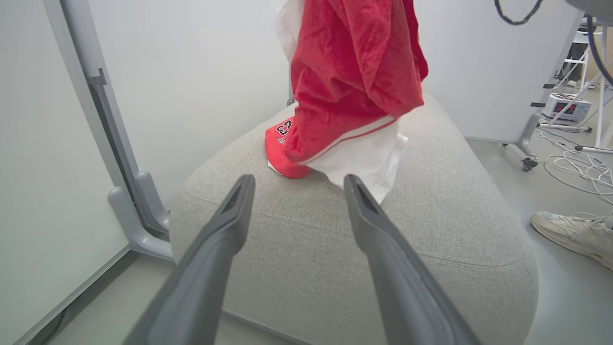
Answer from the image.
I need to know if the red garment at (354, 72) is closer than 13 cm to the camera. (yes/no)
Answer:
No.
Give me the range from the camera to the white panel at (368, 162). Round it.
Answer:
29 cm.
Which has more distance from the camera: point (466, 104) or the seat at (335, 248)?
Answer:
Point (466, 104).
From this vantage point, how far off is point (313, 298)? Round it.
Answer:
32 cm.
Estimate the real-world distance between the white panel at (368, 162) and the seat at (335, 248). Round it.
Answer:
12 cm.
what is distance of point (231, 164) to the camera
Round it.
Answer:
42 cm.
